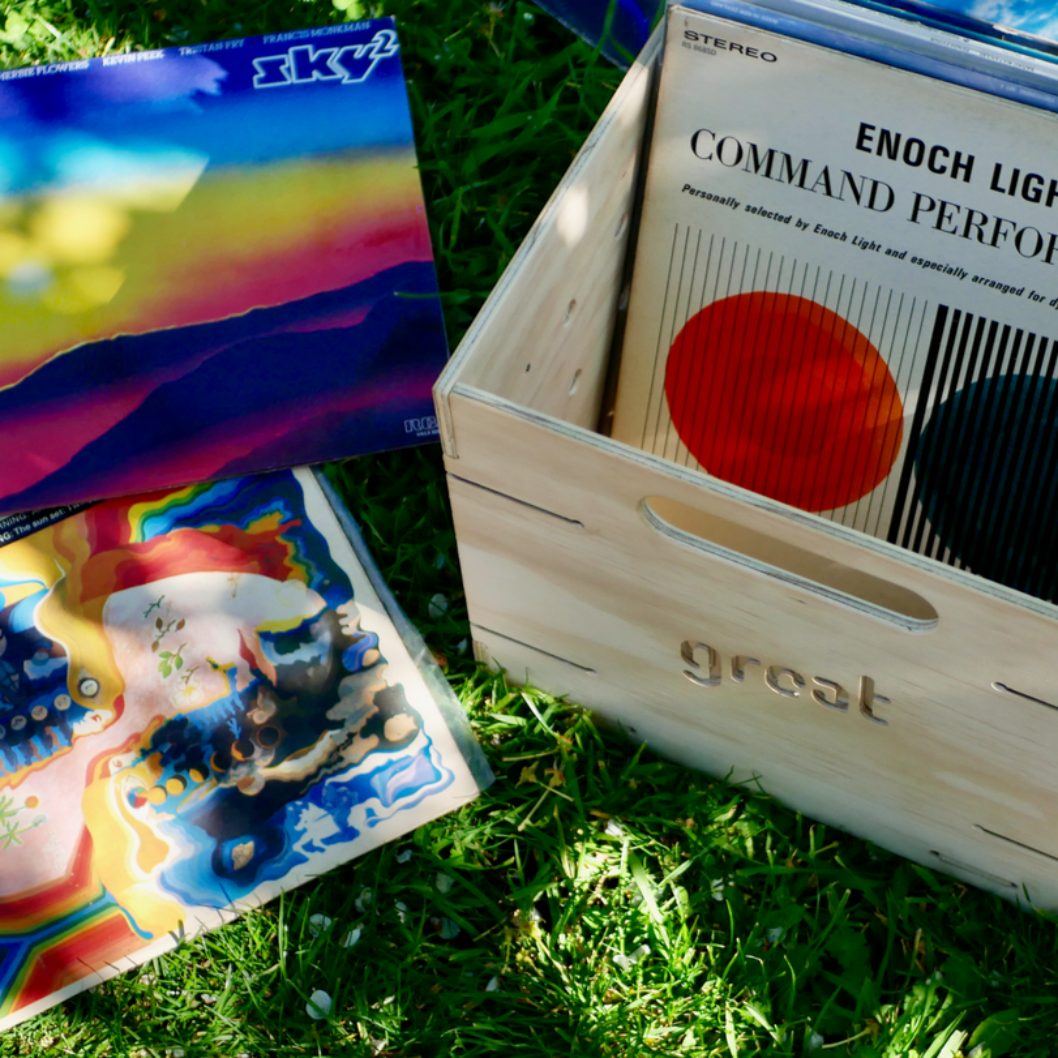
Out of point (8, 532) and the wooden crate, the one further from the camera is point (8, 532).
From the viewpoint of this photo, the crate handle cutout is 98.2 cm away.
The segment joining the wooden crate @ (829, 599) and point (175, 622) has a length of 34.6 cm.
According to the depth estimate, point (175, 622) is 105.5 cm from the camera.
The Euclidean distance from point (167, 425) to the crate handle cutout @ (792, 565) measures 32.6 cm.
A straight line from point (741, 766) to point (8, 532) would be 36.9 cm long.
